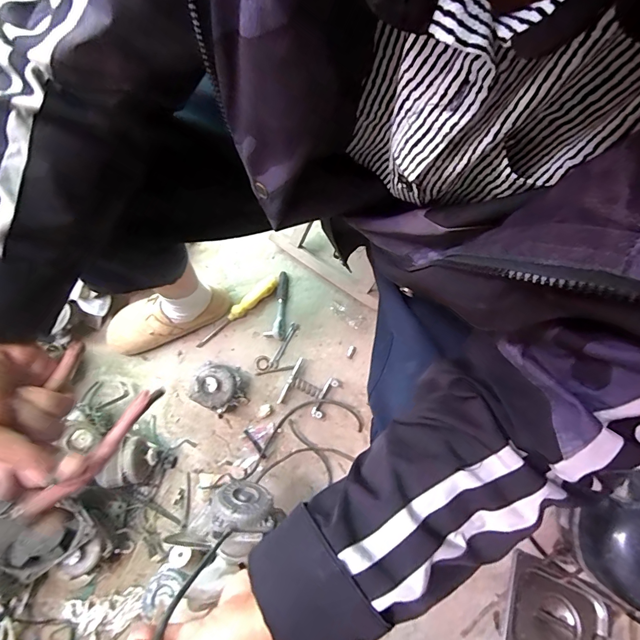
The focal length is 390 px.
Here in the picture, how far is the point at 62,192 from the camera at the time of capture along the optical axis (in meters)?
0.290

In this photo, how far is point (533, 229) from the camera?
164 mm

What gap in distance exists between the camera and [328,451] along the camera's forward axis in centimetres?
74.0

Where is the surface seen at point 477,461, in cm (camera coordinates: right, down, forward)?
(9.6, 8.7, 23.9)

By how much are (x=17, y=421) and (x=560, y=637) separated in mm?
830

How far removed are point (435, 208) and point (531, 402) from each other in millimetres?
132

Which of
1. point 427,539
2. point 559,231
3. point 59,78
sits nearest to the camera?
point 559,231

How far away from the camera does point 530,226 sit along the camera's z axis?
0.166m

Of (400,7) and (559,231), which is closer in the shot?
(400,7)

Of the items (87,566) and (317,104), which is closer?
(317,104)

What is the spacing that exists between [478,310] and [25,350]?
1.089 feet

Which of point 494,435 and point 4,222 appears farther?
point 4,222

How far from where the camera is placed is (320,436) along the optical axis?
2.448 ft

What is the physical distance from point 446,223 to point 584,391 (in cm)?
12.2

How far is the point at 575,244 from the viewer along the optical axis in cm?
15.2

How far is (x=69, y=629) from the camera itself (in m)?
0.656

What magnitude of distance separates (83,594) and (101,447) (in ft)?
1.809

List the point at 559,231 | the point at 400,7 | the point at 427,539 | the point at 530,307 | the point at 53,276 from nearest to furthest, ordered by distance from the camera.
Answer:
1. the point at 400,7
2. the point at 559,231
3. the point at 530,307
4. the point at 427,539
5. the point at 53,276

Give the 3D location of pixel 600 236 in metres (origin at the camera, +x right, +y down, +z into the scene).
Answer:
(0.104, -0.031, 0.145)

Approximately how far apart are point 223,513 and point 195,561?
158mm

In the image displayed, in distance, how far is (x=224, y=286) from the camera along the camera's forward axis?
2.757 ft

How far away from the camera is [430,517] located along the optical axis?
0.226m

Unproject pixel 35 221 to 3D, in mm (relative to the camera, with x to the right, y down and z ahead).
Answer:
(-207, -72, 283)
